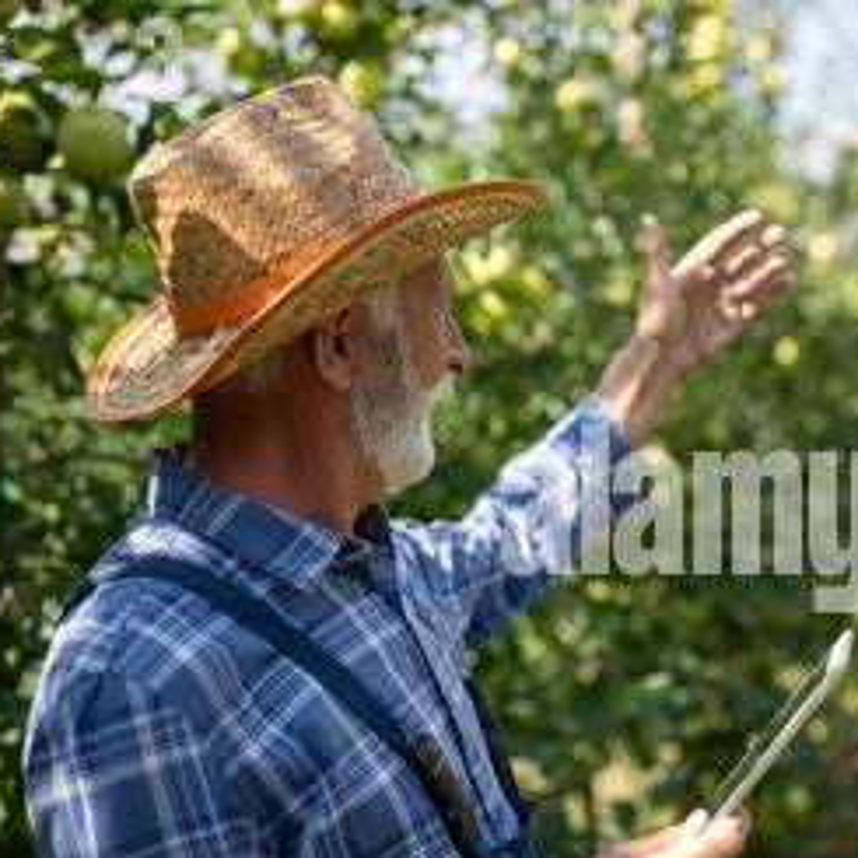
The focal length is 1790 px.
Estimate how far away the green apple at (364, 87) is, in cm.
249.8
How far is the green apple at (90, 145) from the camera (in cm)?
201.6
